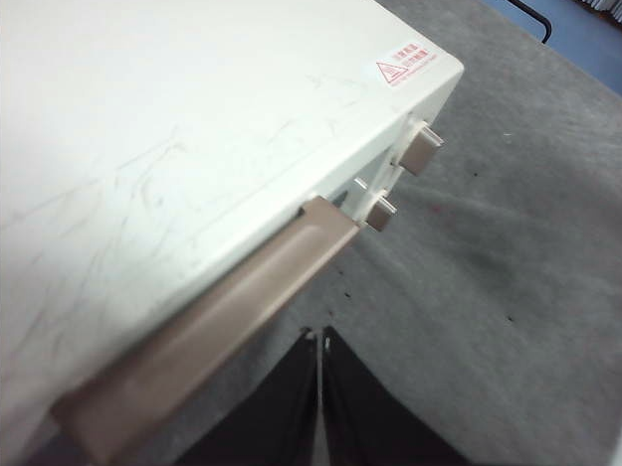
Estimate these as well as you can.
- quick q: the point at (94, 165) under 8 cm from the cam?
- No
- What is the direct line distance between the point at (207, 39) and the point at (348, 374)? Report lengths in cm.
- About 20.6 cm
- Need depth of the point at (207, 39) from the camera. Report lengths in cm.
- About 23.8 cm
